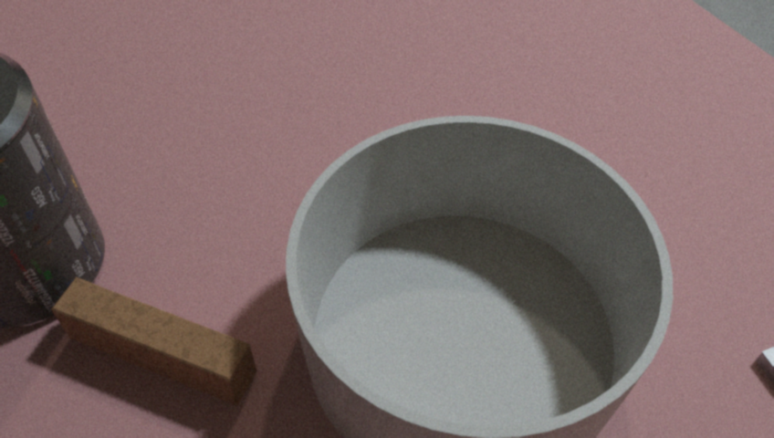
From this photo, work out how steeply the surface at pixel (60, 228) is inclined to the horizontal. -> ~90 degrees
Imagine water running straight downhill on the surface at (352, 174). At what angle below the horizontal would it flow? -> ~88 degrees
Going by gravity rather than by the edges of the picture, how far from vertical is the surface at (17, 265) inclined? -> ~0 degrees
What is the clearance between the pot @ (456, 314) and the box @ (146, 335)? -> ~21 mm
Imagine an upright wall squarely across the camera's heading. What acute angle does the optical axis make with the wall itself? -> ~37 degrees
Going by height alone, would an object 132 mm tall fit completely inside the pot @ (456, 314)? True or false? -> false
